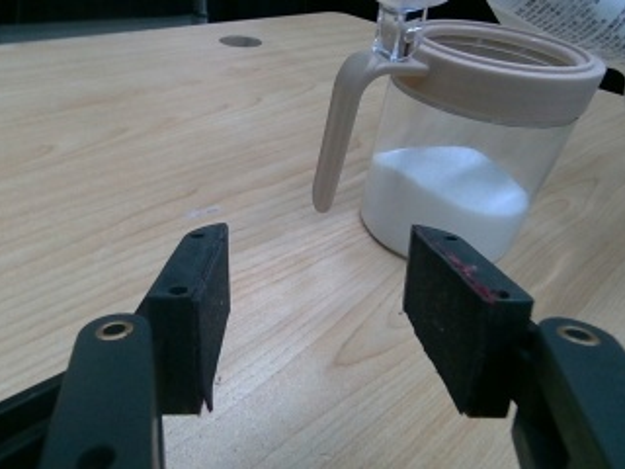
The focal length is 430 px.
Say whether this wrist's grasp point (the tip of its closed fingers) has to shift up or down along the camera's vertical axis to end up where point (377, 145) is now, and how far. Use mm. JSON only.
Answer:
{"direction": "up", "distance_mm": 50}

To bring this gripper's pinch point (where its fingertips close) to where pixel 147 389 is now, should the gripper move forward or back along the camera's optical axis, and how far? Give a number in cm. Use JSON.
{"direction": "back", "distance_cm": 6.0}

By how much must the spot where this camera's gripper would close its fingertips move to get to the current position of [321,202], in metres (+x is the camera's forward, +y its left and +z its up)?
(0.079, -0.003, 0.022)

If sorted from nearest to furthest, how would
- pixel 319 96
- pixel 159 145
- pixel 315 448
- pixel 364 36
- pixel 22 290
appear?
pixel 315 448 → pixel 22 290 → pixel 159 145 → pixel 319 96 → pixel 364 36

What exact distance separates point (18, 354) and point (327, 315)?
116 mm

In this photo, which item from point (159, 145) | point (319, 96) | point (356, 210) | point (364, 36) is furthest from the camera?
point (364, 36)

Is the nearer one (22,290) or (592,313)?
(22,290)

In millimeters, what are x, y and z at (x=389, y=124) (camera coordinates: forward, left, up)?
(192, -34, 49)

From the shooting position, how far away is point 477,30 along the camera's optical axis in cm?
20.4

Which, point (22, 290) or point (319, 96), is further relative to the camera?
point (319, 96)

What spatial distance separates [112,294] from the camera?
0.554 feet

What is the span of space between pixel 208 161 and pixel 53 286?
12.3cm

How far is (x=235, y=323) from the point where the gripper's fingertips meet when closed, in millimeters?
66

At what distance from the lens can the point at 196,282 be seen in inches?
2.99

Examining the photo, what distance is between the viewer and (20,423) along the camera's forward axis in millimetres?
60

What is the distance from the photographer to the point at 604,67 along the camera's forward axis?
16.6cm

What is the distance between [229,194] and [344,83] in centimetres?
10.0

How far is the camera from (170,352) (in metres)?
0.073

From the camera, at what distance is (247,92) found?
35.9 centimetres

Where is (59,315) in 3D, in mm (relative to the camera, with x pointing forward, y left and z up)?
(156, 98, -32)

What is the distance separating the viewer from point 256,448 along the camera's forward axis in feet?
0.424

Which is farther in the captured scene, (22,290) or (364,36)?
(364,36)

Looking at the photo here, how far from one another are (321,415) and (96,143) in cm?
22.1

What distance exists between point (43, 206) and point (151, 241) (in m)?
0.065

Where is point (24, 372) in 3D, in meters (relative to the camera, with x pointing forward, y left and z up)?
(0.137, 0.099, -0.047)

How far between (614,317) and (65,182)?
0.280 metres

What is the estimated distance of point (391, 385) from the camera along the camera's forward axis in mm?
154
